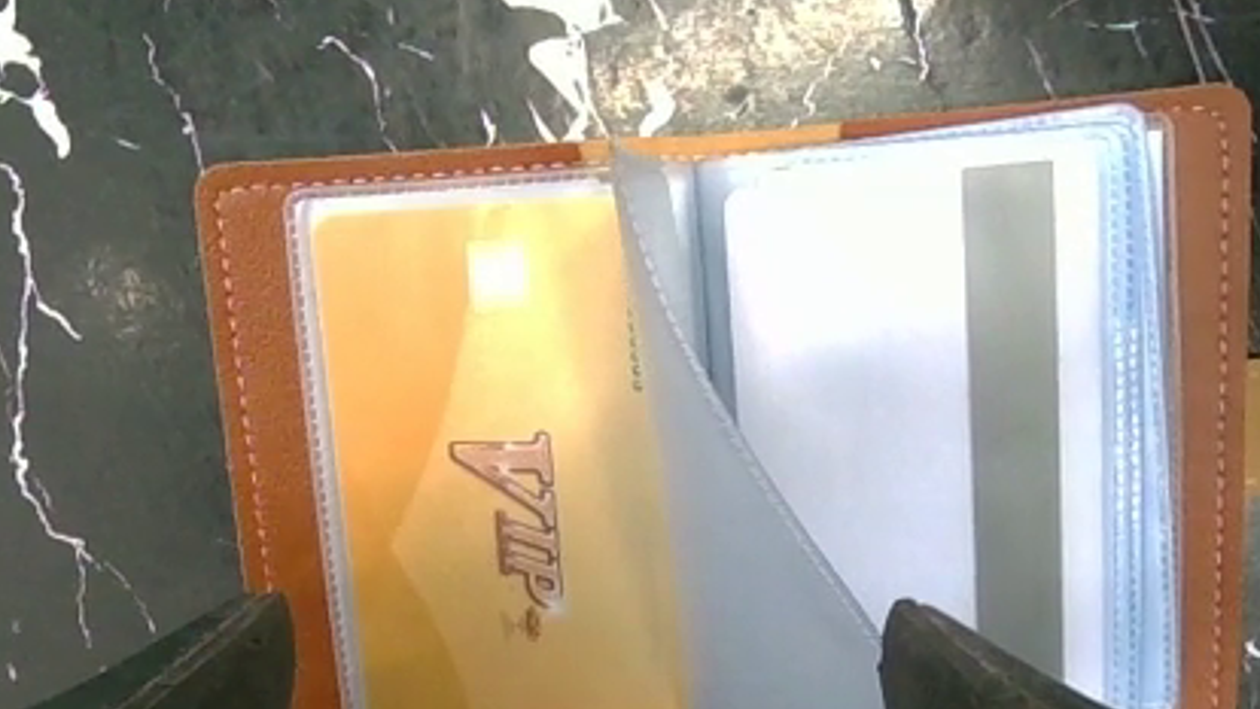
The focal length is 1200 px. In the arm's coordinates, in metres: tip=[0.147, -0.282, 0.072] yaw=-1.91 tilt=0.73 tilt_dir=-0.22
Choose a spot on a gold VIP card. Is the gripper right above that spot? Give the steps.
Gold VIP card: at (482, 430)
Spot straight below the gripper: (607, 576)
Gap right in the image ≈ -0.018 m
Gap up in the image ≈ 0.022 m
Image right, in the arm's axes = (cos(yaw), sin(yaw)) = (cos(-1.91), sin(-1.91)) = (-0.333, -0.943)
Image up, in the arm's axes = (-sin(yaw), cos(yaw)) = (0.943, -0.333)
Move = gap right * image right + gap up * image up = -0.018 * (-0.333, -0.943) + 0.022 * (0.943, -0.333) = (0.027, 0.010) m
Goal = tip + move = (0.147, -0.282) + (0.027, 0.010) = (0.174, -0.272) m
Length of the move = sqrt(0.027^2 + 0.010^2) = 0.029 m
Lined up (within 0.02 m)? 0.029 >= 0.02, so no
